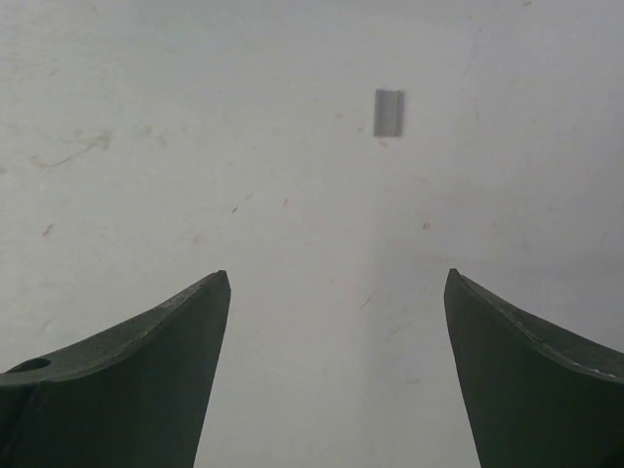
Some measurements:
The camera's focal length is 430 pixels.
The spot at x=276, y=327 lies at roughly 26.1 centimetres from the camera.
The spot at x=167, y=79 lies at roughly 22.8 centimetres from the camera.
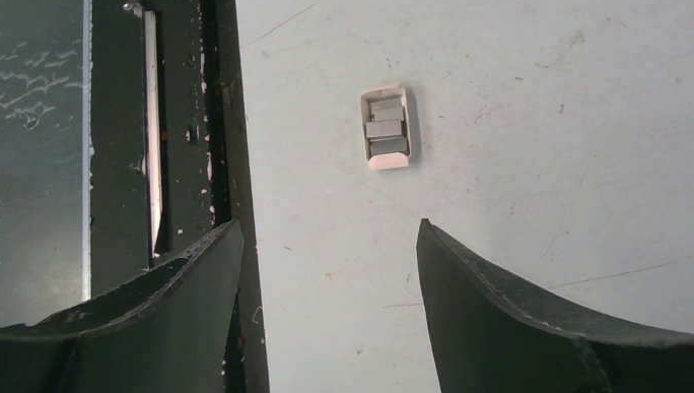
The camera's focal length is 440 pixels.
The spot at x=617, y=331 lies at roughly 6.6 centimetres from the camera.
The spot at x=687, y=128 lies at roughly 29.8 centimetres from the camera.
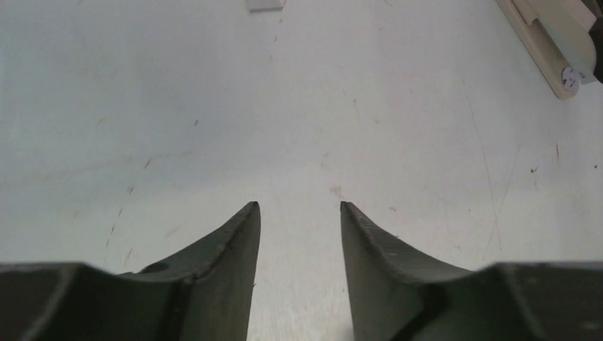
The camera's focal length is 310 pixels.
The spot at x=366, y=47 lies at roughly 26.1 centimetres from the camera.
The spot at x=114, y=47 lies at roughly 19.4 centimetres from the camera.
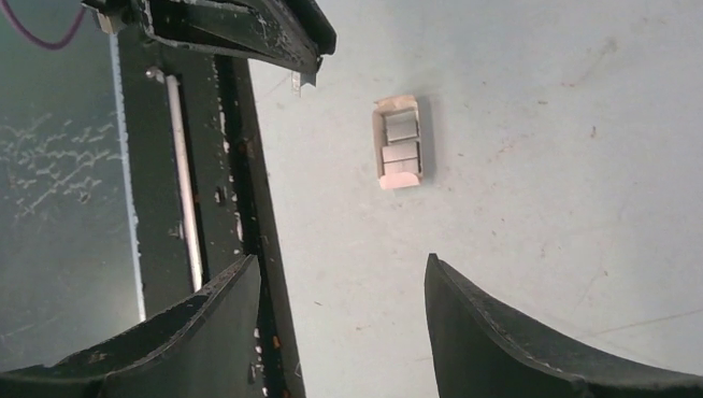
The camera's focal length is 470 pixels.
The spot at x=34, y=119 lies at roughly 53.6 centimetres from the camera.
The spot at x=20, y=339 lies at roughly 49.9 centimetres from the camera.
